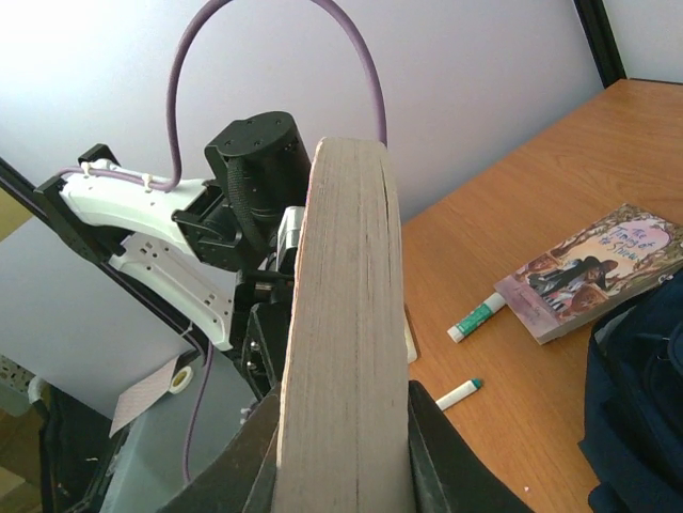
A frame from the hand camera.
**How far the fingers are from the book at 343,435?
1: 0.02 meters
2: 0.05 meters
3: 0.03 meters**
3

